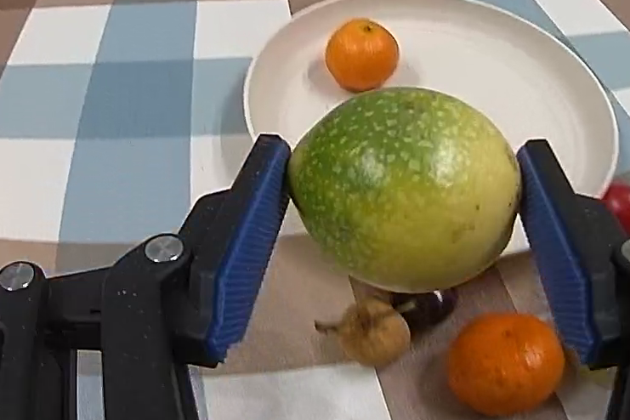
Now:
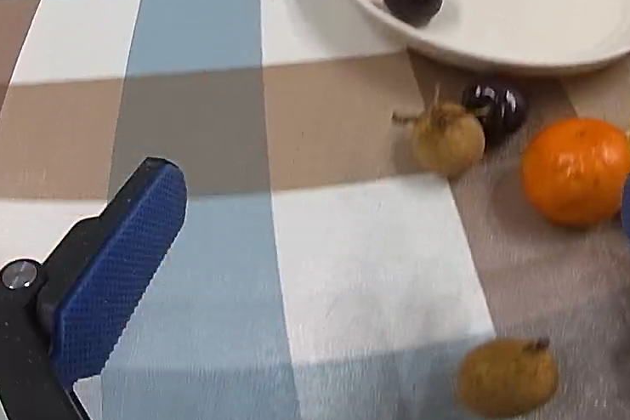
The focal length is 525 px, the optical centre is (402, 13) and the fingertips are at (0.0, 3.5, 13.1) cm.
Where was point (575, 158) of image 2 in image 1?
[498, 365]
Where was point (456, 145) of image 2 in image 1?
[380, 345]
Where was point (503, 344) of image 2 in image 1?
out of view
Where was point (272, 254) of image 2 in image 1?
out of view
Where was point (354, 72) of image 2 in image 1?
[282, 253]
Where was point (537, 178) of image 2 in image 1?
[462, 374]
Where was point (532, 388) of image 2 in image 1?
out of view
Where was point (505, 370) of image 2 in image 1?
out of view
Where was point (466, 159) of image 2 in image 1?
[390, 355]
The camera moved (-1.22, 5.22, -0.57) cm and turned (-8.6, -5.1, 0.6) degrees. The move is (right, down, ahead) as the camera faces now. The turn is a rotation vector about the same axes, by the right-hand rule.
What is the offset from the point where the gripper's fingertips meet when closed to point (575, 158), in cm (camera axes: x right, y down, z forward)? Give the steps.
In image 1: (498, 365)
Lens distortion: too large to triangulate
Depth by eye ~ 18.9 cm
Right of the camera ~ 6.7 cm
Down from the camera ~ 5.6 cm
From the fingertips = (right, down, depth) - fingertips = (6.7, 5.6, 18.9) - (0.0, 3.5, 13.1) = (6.7, 2.1, 5.8) cm
Would closing now pinch that exact spot? no
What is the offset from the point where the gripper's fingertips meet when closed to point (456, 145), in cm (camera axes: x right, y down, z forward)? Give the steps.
In image 1: (380, 345)
Lens distortion: too large to triangulate
Depth by eye ~ 20.8 cm
Right of the camera ~ 2.2 cm
Down from the camera ~ 5.4 cm
From the fingertips = (right, down, depth) - fingertips = (2.2, 5.4, 20.8) - (0.0, 3.5, 13.1) = (2.2, 1.9, 7.7) cm
Would closing now pinch that exact spot? no
